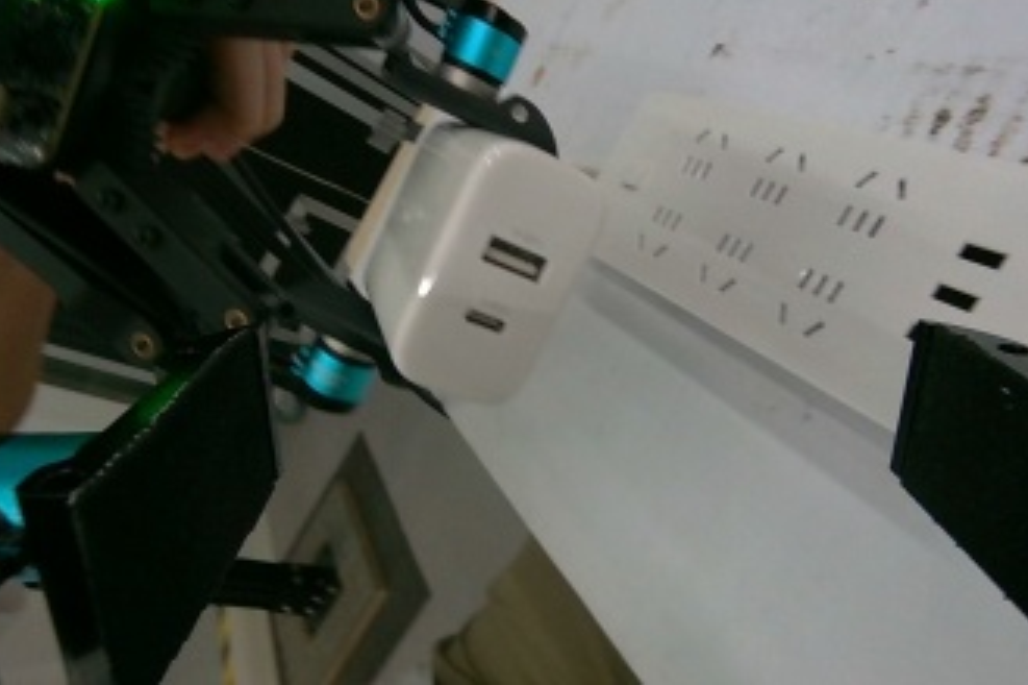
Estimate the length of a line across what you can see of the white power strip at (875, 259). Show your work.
Actual span ≈ 9.0 cm
Edges: (845, 401), (901, 141)
Span in pixels = √((901 − 845)² + (401 − 141)²) = 266 px
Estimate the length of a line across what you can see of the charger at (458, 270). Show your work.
Actual span ≈ 4.5 cm
Edges: (406, 373), (523, 145)
Span in pixels = √((523 − 406)² + (373 − 145)²) = 256 px
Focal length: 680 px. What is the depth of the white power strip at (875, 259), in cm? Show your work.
Distance = focal length × actual span / span in pixels = 680 × 9.0 / 266 = 23.0 cm
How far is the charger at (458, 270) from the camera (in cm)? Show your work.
Distance = focal length × actual span / span in pixels = 680 × 4.5 / 256 = 12.0 cm
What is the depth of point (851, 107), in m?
0.280
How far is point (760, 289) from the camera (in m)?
0.249
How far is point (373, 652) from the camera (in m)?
1.698
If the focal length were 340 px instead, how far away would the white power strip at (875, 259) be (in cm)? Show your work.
Distance = focal length × actual span / span in pixels = 340 × 9.0 / 266 = 11.5 cm
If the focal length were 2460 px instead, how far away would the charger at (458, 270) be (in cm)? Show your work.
Distance = focal length × actual span / span in pixels = 2460 × 4.5 / 256 = 43.2 cm
